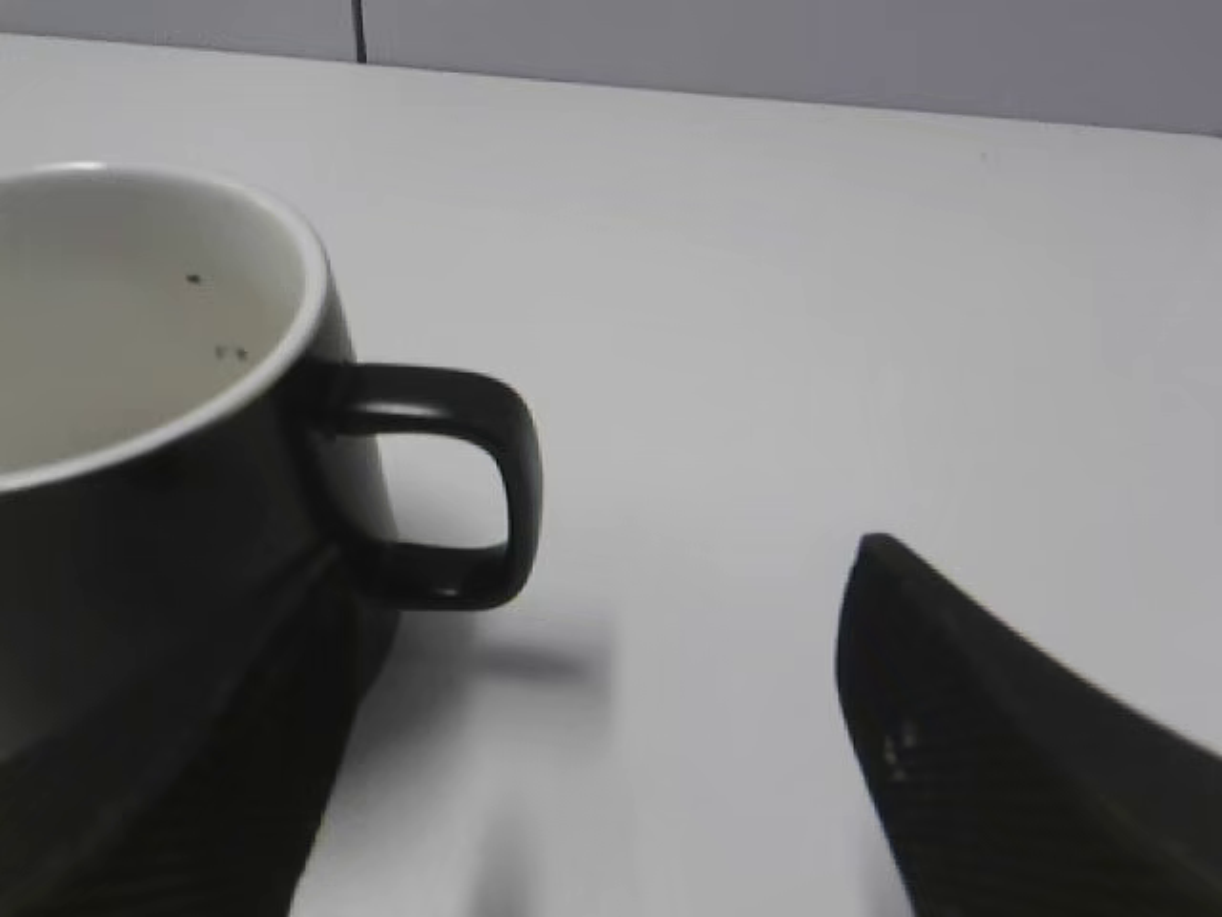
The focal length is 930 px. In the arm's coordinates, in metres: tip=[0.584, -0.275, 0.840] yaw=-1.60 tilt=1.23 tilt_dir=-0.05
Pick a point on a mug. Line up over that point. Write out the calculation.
Mug: at (193, 415)
Spot straight below the gripper: (583, 835)
Error right in the image ≈ -0.053 m
Error up in the image ≈ 0.017 m
Image right, in the arm's axes = (cos(yaw), sin(yaw)) = (cos(-1.60), sin(-1.60)) = (-0.029, -1.000)
Image up, in the arm's axes = (-sin(yaw), cos(yaw)) = (1.000, -0.029)
Move = error right × image right + error up × image up = -0.053 × (-0.029, -1.000) + 0.017 × (1.000, -0.029) = (0.019, 0.053) m
Goal = tip + move = (0.584, -0.275) + (0.019, 0.053) = (0.603, -0.222) m
Length of the move = √(0.019² + 0.053²) = 0.056 m
Lined up before the move (within 0.02 m)? 0.056 ≥ 0.02, so no
